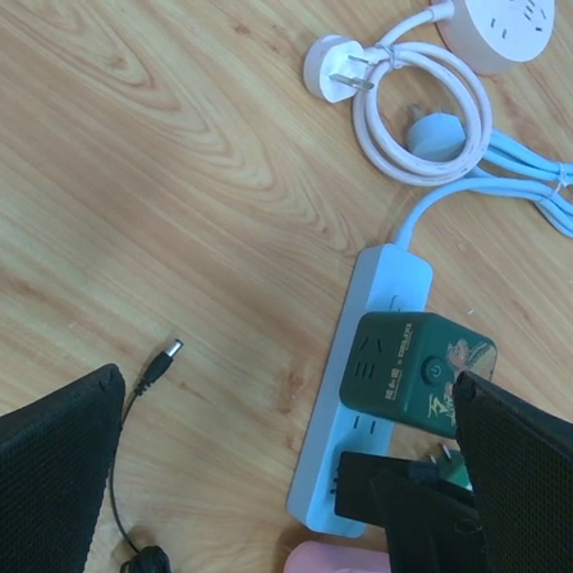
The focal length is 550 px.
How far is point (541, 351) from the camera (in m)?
0.45
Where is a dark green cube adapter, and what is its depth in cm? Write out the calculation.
Position in the image: (411, 354)
Edges: (403, 423), (435, 315)
Apparent size = √((435 - 403)² + (423 - 315)²) = 113 px
Real size ≈ 5.5 cm
Depth = focal length · real size / apparent size = 550 · 5.5 / 113 = 26.8 cm
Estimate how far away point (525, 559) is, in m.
0.10
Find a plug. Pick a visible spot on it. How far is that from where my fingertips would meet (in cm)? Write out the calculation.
Where the fingertips would meet: at (284, 381), depth ≈ 14.9 cm
Plug: at (335, 63), depth ≈ 31.7 cm
Forward = object depth - fingertip depth = 31.7 - 14.9 = 16.8 cm
Right of the fingertips ≈ 2.9 cm
Down from the fingertips ≈ -16.2 cm
Distance = √(forward² + right² + down²) = √(16.8² + 2.9² + (-16.2)²) = 23.5 cm
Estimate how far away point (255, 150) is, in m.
0.32
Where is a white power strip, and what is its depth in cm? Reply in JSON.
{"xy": [392, 274], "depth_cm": 33.7}
